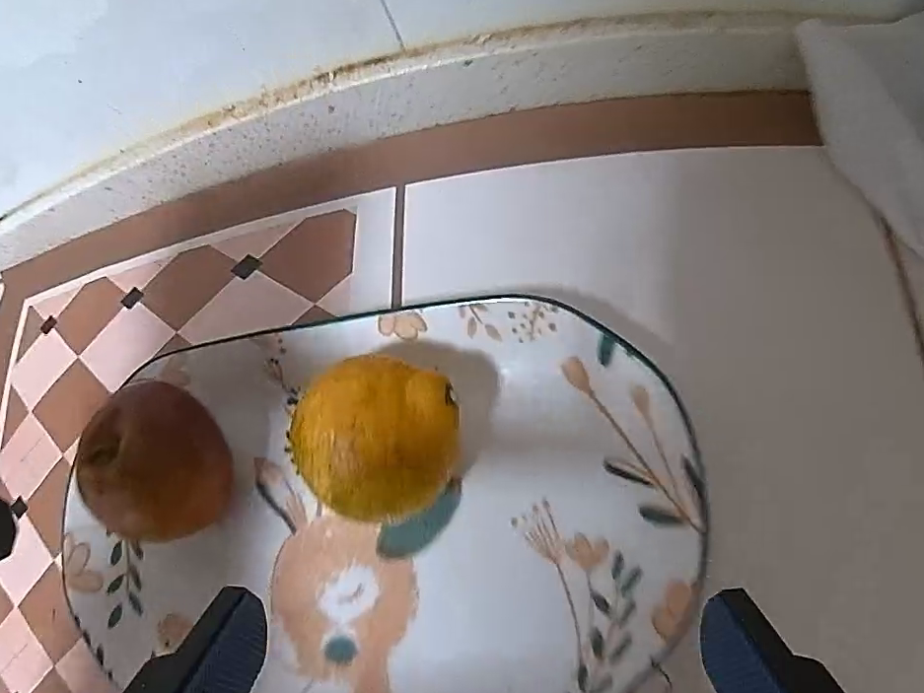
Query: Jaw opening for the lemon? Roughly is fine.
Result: 2 inches.
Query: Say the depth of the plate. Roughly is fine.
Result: 8 inches.
